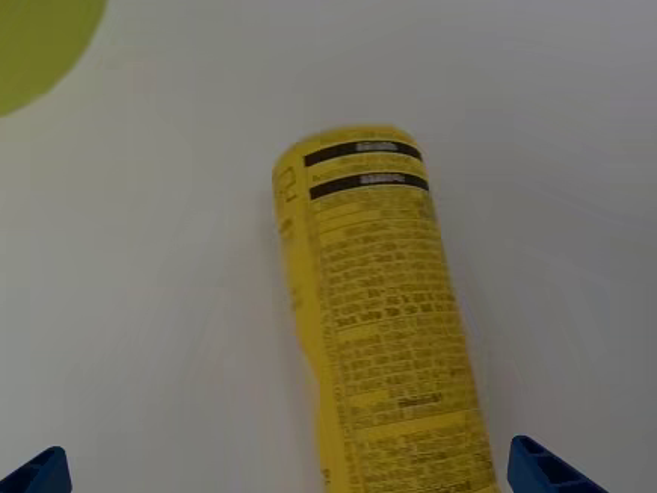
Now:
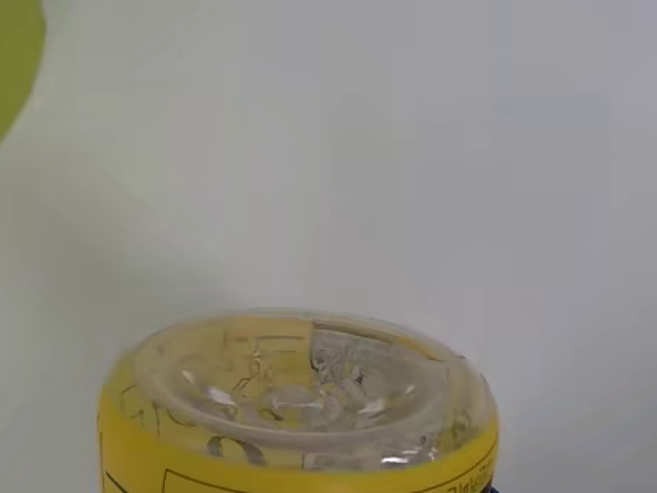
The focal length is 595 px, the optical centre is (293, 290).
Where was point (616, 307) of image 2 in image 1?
[611, 46]
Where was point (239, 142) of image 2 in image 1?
[271, 4]
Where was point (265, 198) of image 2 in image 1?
[298, 38]
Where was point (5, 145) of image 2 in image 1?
[90, 48]
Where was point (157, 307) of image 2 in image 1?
[225, 135]
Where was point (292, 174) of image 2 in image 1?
[317, 16]
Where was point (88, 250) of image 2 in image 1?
[164, 106]
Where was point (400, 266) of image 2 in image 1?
[419, 59]
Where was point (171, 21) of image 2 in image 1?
out of view
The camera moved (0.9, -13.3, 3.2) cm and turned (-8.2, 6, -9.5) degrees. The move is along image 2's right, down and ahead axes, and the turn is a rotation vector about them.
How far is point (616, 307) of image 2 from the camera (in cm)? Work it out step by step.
In image 1: (611, 46)
Lens distortion: small
Without the rotation = (611, 46) rotated by (8.2, -6, 9.5) degrees = (595, 10)
Shift in y = 10 − 307 = -297 px
Pixels from centre = 10 − 290 = -280 px
Depth = (focal length × move down − pixels from centre × move ahead) / shift = (595 × (-13.3) − (-280) × 3.2) / (-297) = (-7913.5 − (-896)) / (-297) = -7017.5 / (-297) = 23.6 cm
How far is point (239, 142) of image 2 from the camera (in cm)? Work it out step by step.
In image 1: (271, 4)
Lens distortion: small
Without the rotation = (271, 4) rotated by (8.2, -6, 9.5) degrees = (263, -116)
Shift in y = -116 − 142 = -258 px
Pixels from centre = -116 − 290 = -406 px
Depth = (focal length × move down − pixels from centre × move ahead) / shift = (595 × (-13.3) − (-406) × 3.2) / (-258) = (-7913.5 − (-1299.2)) / (-258) = -6614.3 / (-258) = 25.6 cm
